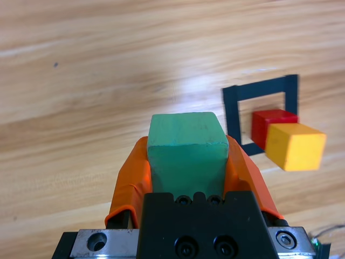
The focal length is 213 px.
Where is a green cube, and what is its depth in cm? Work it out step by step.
Position in the image: (187, 154)
Endpoints: (148, 157), (228, 154)
Size in the image = √((228 - 148)² + (157 - 154)²) = 80 px
True size ≈ 4.3 cm
Distance from the camera = focal length · true size / size in the image = 213 · 4.3 / 80 = 11.4 cm
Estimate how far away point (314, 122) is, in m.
0.295
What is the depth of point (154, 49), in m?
0.247
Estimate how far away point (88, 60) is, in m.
0.244
